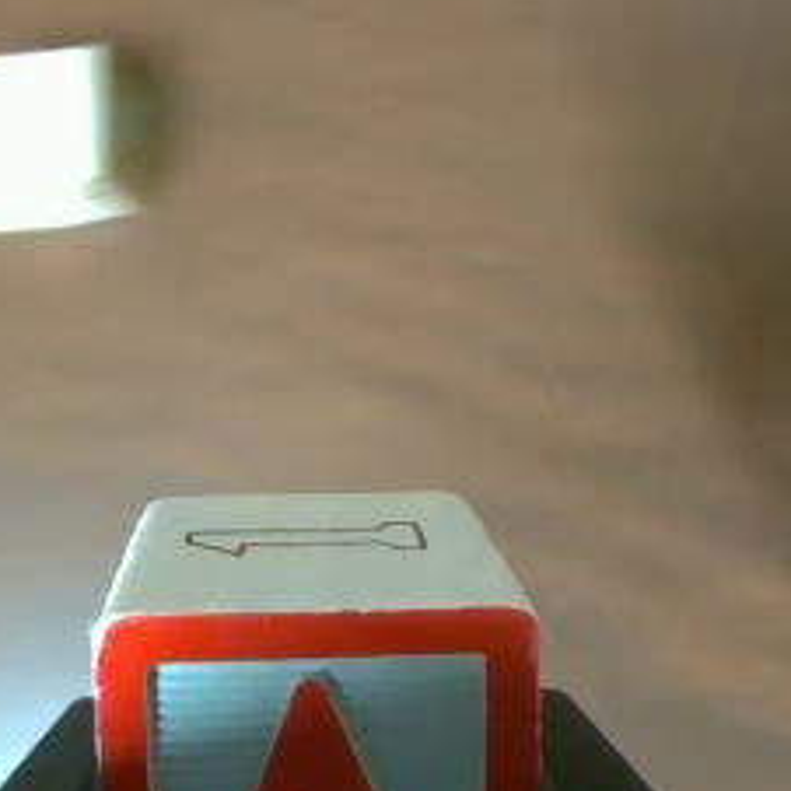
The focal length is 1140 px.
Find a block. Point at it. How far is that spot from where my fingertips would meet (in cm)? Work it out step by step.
Where the fingertips would meet: pixel (302, 789), depth ~ 9.5 cm
Block: pixel (320, 628), depth ~ 7.3 cm
Ahead = object depth - fingertip depth = 7.3 - 9.5 = -2.2 cm
Right of the fingertips ~ 0.1 cm
Down from the fingertips ~ -1.8 cm
Total distance = sqrt(ahead**2 + right**2 + down**2) = sqrt((-2.2)**2 + 0.1**2 + (-1.8)**2) = 2.8 cm
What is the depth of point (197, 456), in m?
0.251
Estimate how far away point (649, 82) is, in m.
0.247
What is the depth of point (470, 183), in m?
0.250
